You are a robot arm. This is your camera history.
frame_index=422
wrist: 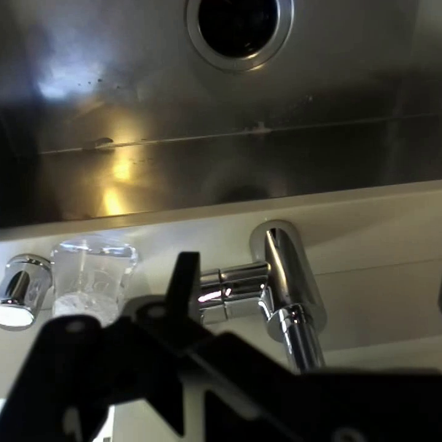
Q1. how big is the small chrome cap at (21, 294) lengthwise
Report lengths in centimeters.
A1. 7.2 cm

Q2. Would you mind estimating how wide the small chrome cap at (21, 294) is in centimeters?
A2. 4.1 cm

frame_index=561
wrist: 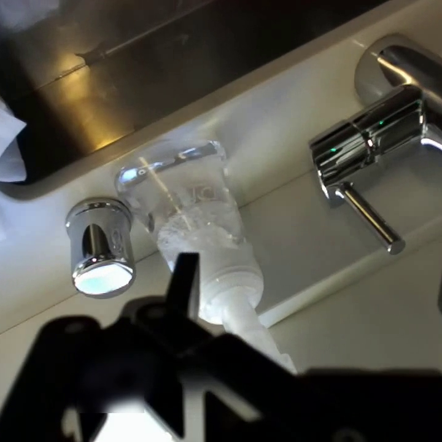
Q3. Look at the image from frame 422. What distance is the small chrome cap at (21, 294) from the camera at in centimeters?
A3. 40.8 cm

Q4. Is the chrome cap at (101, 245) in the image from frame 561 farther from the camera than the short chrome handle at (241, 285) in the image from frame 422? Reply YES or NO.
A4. NO

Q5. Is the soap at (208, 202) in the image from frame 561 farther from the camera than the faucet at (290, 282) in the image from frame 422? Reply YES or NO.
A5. NO

